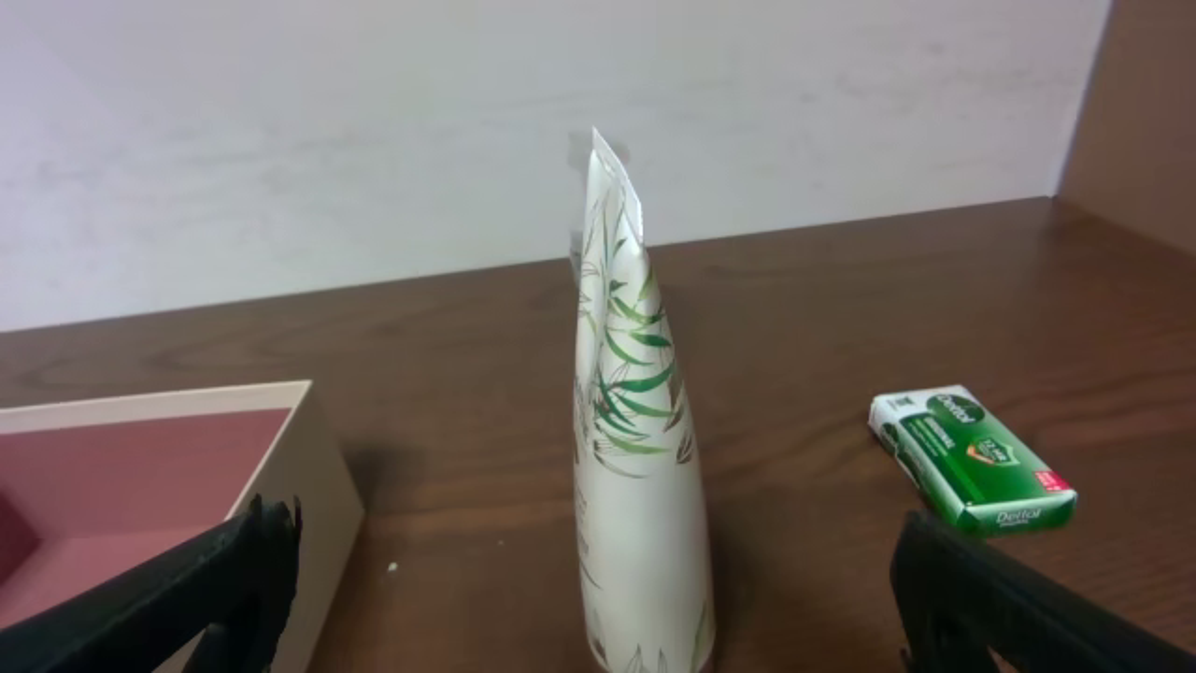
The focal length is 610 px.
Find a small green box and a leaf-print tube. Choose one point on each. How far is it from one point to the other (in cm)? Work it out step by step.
Small green box: pixel (995, 488), depth ≈ 27.5 cm
Leaf-print tube: pixel (638, 475), depth ≈ 17.4 cm
Difference across the image ≈ 17.4 cm
Depth difference = 27.5 - 17.4 = 10.1 cm
Distance = √(difference across the image² + depth difference²) = √(17.4² + 10.1²) = 20.1 cm
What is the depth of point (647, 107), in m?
0.537
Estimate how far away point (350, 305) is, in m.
0.568
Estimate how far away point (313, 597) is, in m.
0.267
